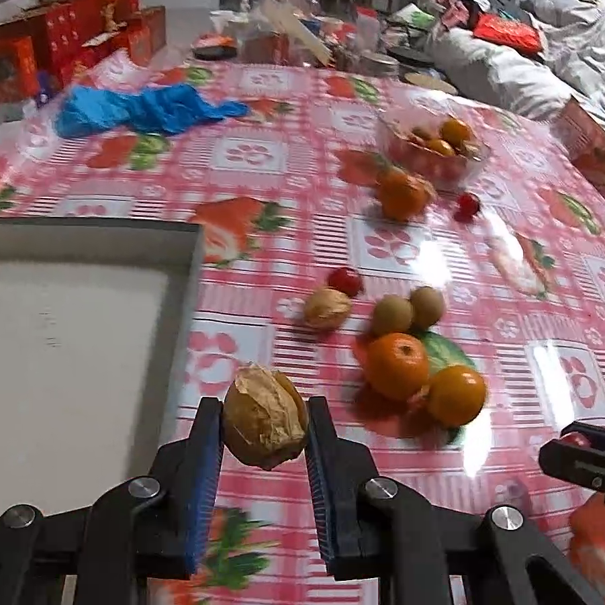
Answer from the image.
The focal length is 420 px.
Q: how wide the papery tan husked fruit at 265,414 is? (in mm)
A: 23
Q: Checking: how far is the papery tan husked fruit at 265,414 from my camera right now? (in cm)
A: 10.4
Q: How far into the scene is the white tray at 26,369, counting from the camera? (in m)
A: 0.217
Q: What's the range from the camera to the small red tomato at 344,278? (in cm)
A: 26.0
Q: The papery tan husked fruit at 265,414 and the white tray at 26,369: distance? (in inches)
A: 7.2
